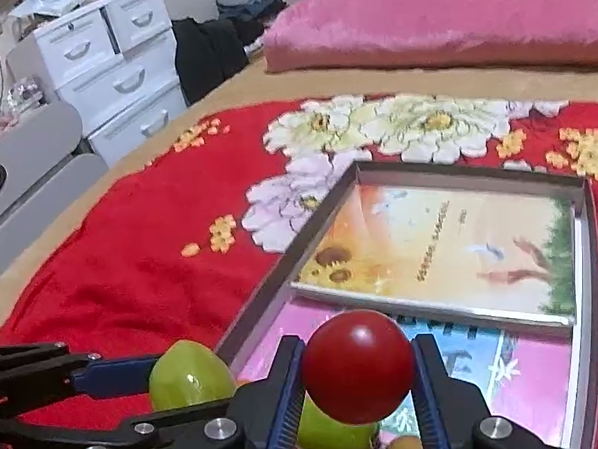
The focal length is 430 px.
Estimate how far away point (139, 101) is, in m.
1.32
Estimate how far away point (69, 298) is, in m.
0.37
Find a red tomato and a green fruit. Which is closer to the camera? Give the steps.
Red tomato: at (358, 360), depth ≈ 10.2 cm
Green fruit: at (189, 376), depth ≈ 16.1 cm
Compare the depths: 10.2 < 16.1
Answer: red tomato
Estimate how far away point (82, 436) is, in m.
0.10
